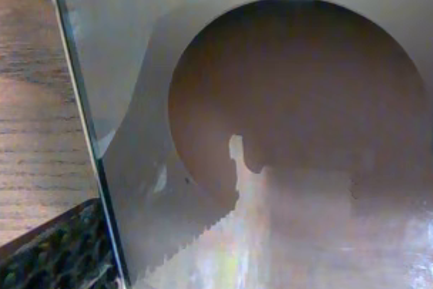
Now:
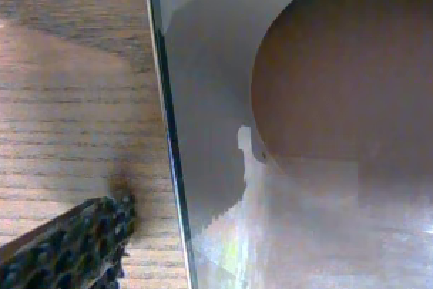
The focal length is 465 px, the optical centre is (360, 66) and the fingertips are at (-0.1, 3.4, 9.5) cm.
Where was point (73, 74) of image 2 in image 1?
[6, 106]
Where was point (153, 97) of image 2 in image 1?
[80, 125]
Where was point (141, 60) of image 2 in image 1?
[69, 91]
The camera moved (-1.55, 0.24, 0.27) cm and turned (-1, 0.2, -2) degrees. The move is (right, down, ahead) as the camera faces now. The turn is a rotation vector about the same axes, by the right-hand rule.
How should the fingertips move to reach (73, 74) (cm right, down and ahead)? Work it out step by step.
Same point in image 1: (6, 106)
Lens distortion: small
Corrected for the turn = (6, 106) rotated by (1, -0.2, 2) degrees = (3, 86)
Disparity in x = 3 - 73 = -70 px
Pixels from centre = 3 - 360 = -357 px
Depth = (focal length * move right - pixels from centre * move ahead) / disparity = (465 * (-1.55) - (-357) * 0.27) / (-70) = (-720.75 - (-96.39)) / (-70) = -624.36 / (-70) = 8.9 cm
Right of the camera = (x - centre x) * depth / focal length = (73 - 360) * 8.9 / 465 = -5.5 cm
Down from the camera = (y - centre y) * depth / focal length = (74 - 66) * 8.9 / 465 = 0.2 cm
From the fingertips = (right, down, depth) - fingertips = (-5.5, 0.2, 8.9) - (-0.1, 3.4, 9.5) = (-5.4, -3.2, -0.6) cm
Between the fingers? no
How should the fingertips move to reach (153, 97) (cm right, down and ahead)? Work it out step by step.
Same point in image 1: (80, 125)
Lens distortion: small
Corrected for the turn = (80, 125) rotated by (1, -0.2, 2) degrees = (77, 107)
Disparity in x = 77 - 153 = -76 px
Pixels from centre = 77 - 360 = -283 px
Depth = (focal length * move right - pixels from centre * move ahead) / disparity = (465 * (-1.55) - (-283) * 0.27) / (-76) = (-720.75 - (-76.41)) / (-76) = -644.34 / (-76) = 8.5 cm
Right of the camera = (x - centre x) * depth / focal length = (153 - 360) * 8.5 / 465 = -3.8 cm
Down from the camera = (y - centre y) * depth / focal length = (97 - 66) * 8.5 / 465 = 0.6 cm
From the fingertips = (right, down, depth) - fingertips = (-3.8, 0.6, 8.5) - (-0.1, 3.4, 9.5) = (-3.7, -2.8, -1.0) cm
Between the fingers? no
